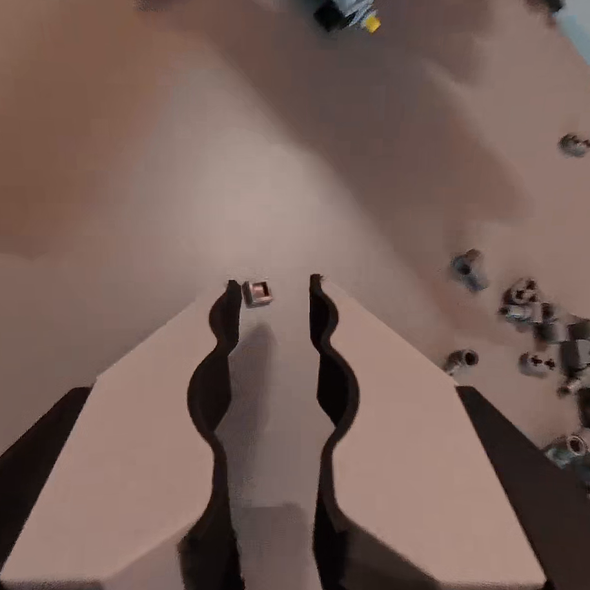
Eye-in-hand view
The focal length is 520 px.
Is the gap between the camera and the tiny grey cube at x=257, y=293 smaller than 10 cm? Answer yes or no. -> No.
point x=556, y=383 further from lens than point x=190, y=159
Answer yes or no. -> Yes.
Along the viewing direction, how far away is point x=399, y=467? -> 7.7 cm.
